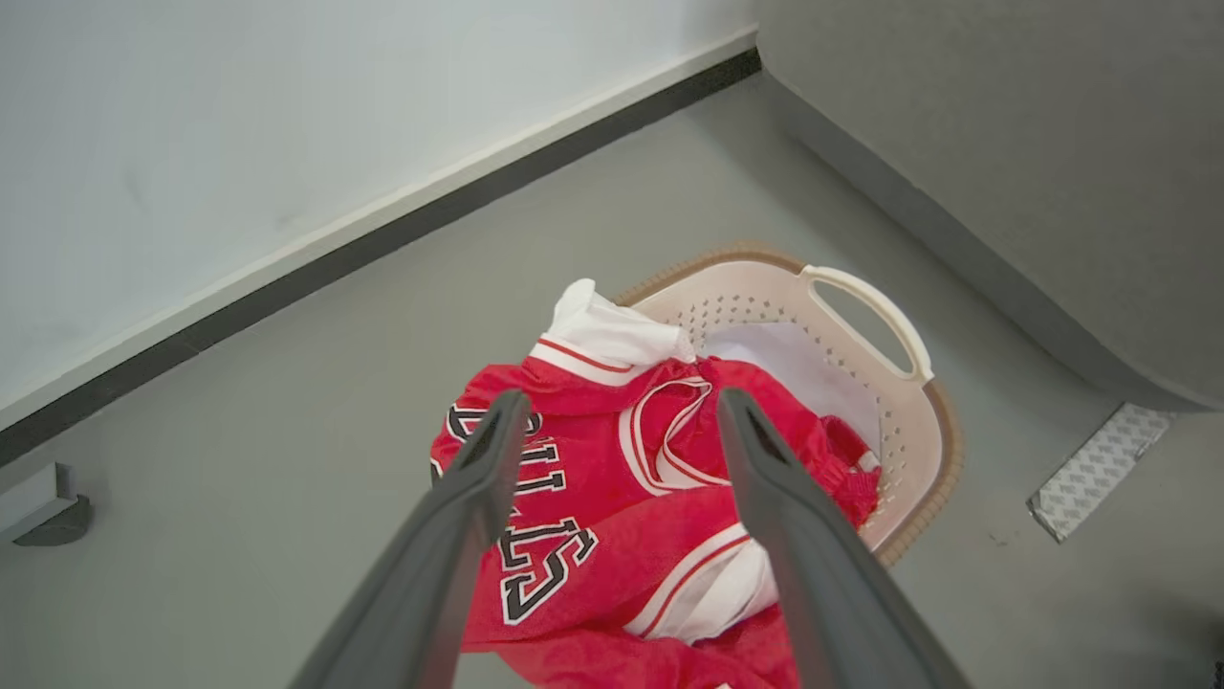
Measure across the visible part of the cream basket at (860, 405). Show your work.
Physical span: about 22.7 cm
Edges: (708, 256), (949, 491)
Apparent span = sqrt((949 - 708)^2 + (491 - 256)^2) = 337 px
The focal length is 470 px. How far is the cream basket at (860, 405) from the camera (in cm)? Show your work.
Depth = focal length * physical span / apparent span = 470 * 22.7 / 337 = 31.7 cm
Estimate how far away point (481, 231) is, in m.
0.605
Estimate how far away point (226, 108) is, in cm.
39.6
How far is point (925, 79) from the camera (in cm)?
37.1
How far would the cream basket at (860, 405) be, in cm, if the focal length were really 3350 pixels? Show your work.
Depth = focal length * physical span / apparent span = 3350 * 22.7 / 337 = 225.7 cm
